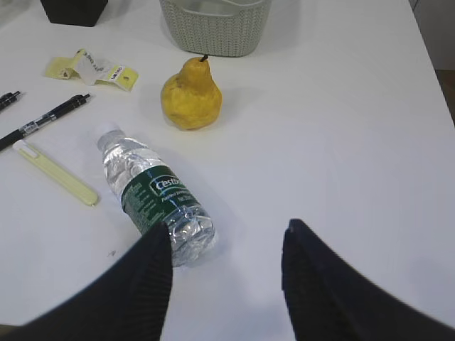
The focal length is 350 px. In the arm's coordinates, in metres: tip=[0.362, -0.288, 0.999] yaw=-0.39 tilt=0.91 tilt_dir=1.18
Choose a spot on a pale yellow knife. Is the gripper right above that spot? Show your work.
Pale yellow knife: at (75, 186)
Spot straight below the gripper: (222, 300)
Offset right in the image ~ -0.159 m
Offset up in the image ~ 0.118 m
Image right, in the arm's axes = (cos(yaw), sin(yaw)) = (cos(-0.39), sin(-0.39)) = (0.925, -0.380)
Image up, in the arm's axes = (-sin(yaw), cos(yaw)) = (0.380, 0.925)
Move = offset right * image right + offset up * image up = -0.159 * (0.925, -0.380) + 0.118 * (0.380, 0.925) = (-0.102, 0.170) m
New position = tip + move = (0.362, -0.288) + (-0.102, 0.170) = (0.260, -0.118) m
Distance to move = sqrt((-0.102)**2 + 0.170**2) = 0.198 m
Lined up (within 0.02 m)? 0.198 >= 0.02, so no
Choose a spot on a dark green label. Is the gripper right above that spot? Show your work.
Dark green label: at (152, 195)
Spot straight below the gripper: (222, 300)
Offset right in the image ~ -0.063 m
Offset up in the image ~ 0.085 m
Image right, in the arm's axes = (cos(yaw), sin(yaw)) = (cos(-0.39), sin(-0.39)) = (0.925, -0.380)
Image up, in the arm's axes = (-sin(yaw), cos(yaw)) = (0.380, 0.925)
Move = offset right * image right + offset up * image up = -0.063 * (0.925, -0.380) + 0.085 * (0.380, 0.925) = (-0.026, 0.103) m
New position = tip + move = (0.362, -0.288) + (-0.026, 0.103) = (0.336, -0.185) m
Distance to move = sqrt((-0.026)**2 + 0.103**2) = 0.106 m
Lined up (within 0.02 m)? 0.106 >= 0.02, so no
